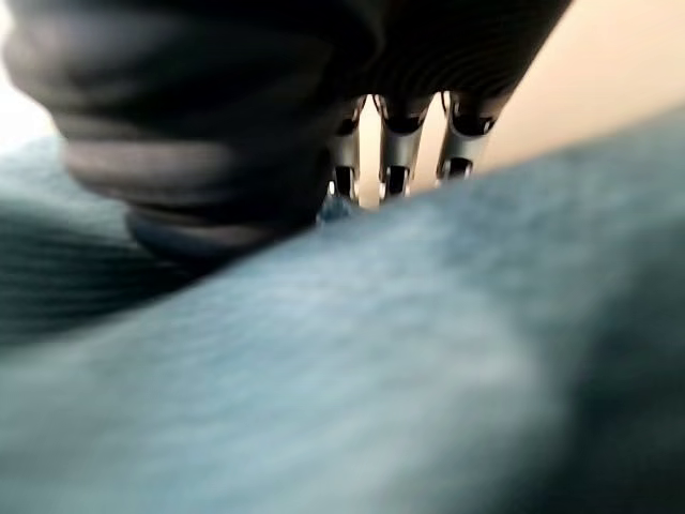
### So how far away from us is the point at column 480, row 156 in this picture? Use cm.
11.3 cm

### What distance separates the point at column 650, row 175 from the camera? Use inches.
2.4 in

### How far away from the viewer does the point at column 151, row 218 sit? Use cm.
6.9 cm

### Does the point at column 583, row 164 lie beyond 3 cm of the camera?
yes

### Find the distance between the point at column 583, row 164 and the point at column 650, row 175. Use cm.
1.2 cm

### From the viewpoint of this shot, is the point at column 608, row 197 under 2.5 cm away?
no

